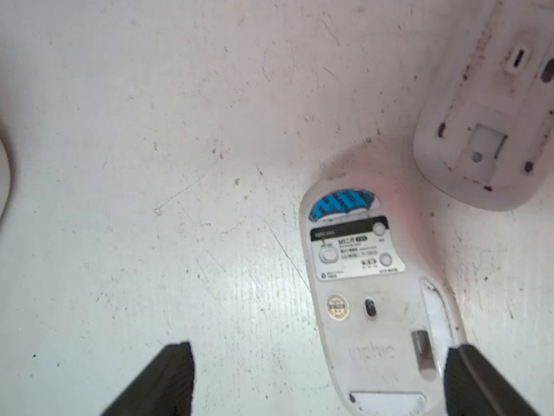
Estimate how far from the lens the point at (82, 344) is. 27.1 cm.
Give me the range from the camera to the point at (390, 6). 15.2 cm.
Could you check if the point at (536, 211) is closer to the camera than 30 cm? Yes.
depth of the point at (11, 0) 23.3 cm.
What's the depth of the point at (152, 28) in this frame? 20.0 cm.
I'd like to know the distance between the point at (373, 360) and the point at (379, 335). 1.1 cm.
